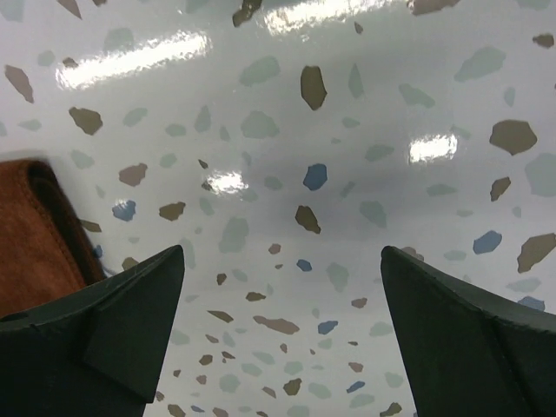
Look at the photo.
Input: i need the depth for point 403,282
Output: Approx. 12.2 centimetres
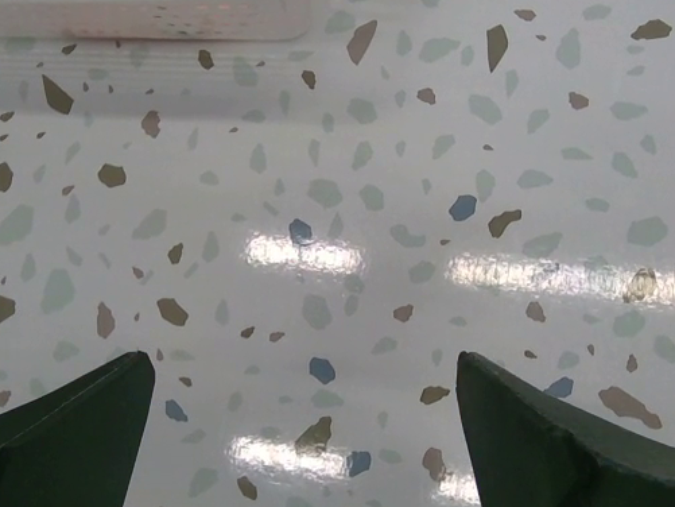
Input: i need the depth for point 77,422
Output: Approx. 10.2 centimetres
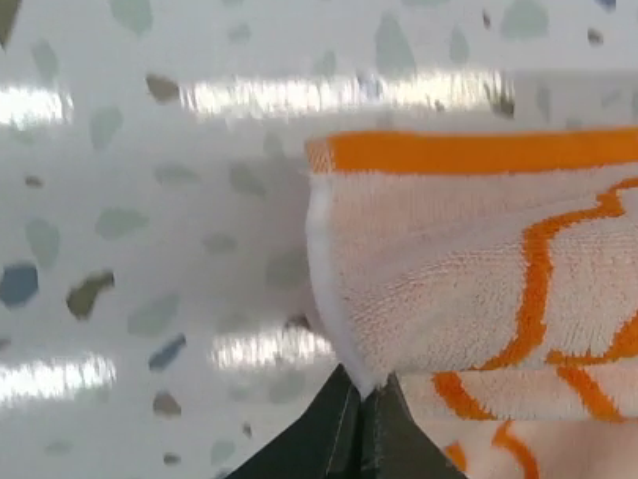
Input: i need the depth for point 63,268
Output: Approx. 22.1 centimetres
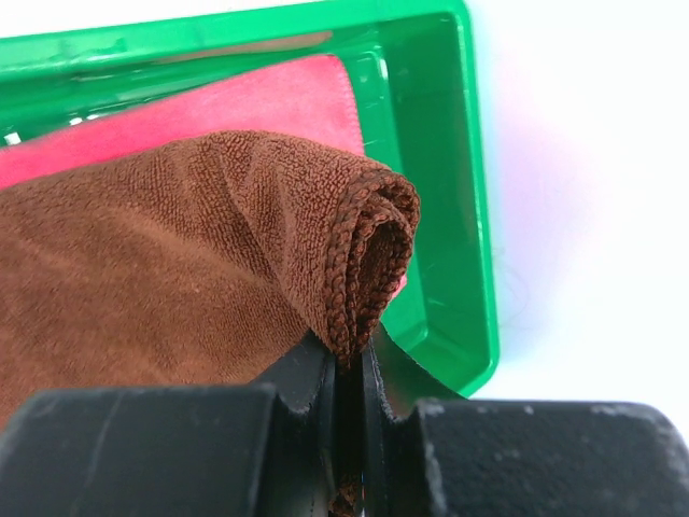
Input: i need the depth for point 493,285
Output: Approx. 27.7 centimetres
